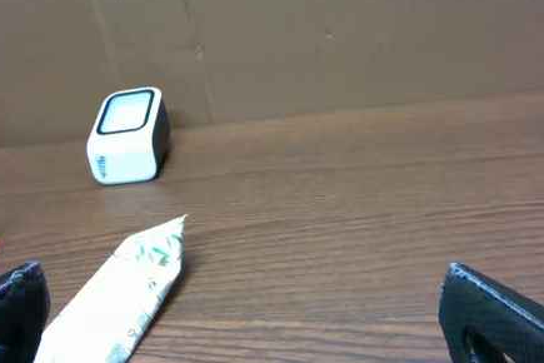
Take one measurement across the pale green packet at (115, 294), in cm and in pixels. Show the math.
Actual size ≈ 5.4 cm
Opposite edges: (94, 276), (148, 323)
Apparent size = sqrt((148 - 94)^2 + (323 - 276)^2) = 72 px
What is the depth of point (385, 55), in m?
0.568
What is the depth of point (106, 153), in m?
0.511
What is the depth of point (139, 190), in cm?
51.0
